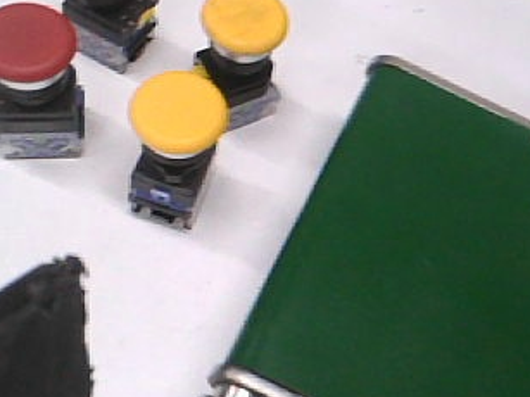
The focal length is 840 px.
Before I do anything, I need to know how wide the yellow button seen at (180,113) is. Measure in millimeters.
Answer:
37 mm.
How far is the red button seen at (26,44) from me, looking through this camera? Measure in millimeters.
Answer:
334 mm.
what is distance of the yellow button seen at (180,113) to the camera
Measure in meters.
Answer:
0.333 m.
